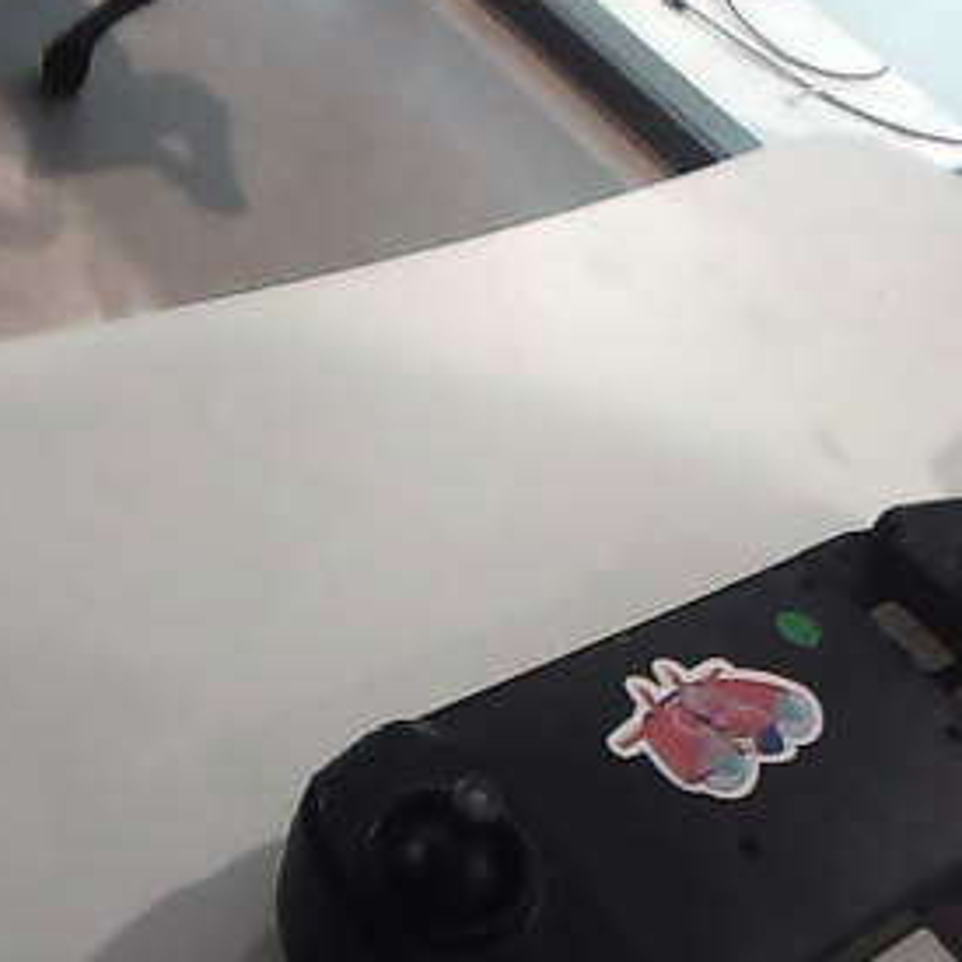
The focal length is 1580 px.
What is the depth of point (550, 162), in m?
1.949
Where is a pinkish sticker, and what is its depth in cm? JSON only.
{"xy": [711, 718], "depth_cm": 34.8}
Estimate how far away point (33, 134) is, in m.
1.739
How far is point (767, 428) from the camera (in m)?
0.473
